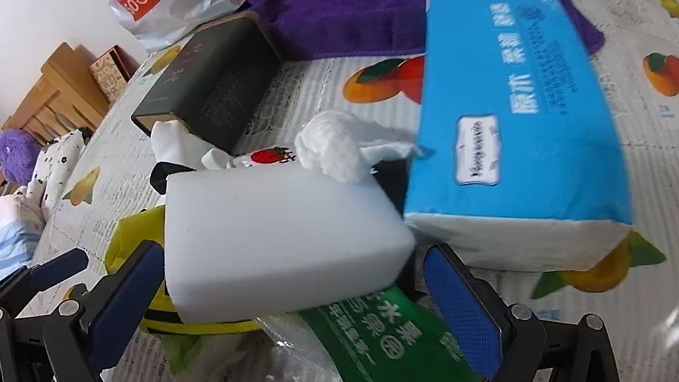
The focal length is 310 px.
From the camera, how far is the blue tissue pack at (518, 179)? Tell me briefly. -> Depth: 7.7 cm.
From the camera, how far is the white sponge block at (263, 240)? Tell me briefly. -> Depth: 9.0 cm.
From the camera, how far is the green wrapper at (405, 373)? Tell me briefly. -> Depth: 8.7 cm.
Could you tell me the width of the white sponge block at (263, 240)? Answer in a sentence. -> It measures about 5.3 cm.
